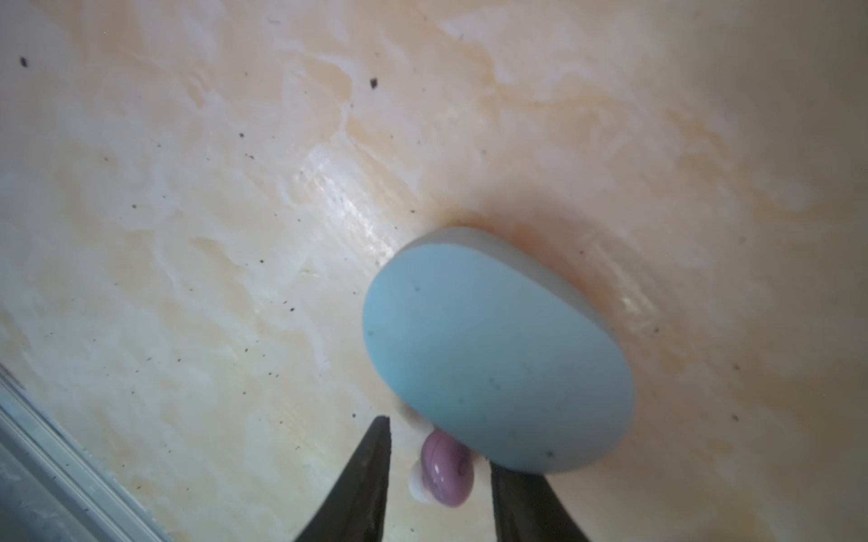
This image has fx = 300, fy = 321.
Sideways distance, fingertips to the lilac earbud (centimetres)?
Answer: Right: 0.2 cm.
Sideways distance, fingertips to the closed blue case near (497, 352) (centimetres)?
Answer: Right: 1.2 cm.
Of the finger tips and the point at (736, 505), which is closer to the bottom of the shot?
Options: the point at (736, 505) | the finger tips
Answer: the point at (736, 505)
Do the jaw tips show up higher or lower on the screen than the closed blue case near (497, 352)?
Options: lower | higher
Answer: lower
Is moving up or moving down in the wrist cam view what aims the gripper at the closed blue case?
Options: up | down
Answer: up
